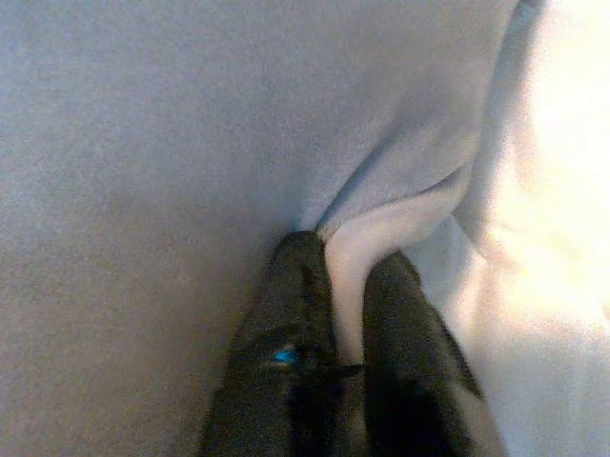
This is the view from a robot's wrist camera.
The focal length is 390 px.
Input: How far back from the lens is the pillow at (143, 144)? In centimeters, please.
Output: Its depth is about 6.8 cm.
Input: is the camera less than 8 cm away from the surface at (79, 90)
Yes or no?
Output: yes
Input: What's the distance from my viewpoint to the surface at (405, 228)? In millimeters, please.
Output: Somewhere near 86 mm.
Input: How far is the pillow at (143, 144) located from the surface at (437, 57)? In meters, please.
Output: 0.067 m or so.
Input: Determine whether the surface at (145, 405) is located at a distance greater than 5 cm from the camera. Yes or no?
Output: yes
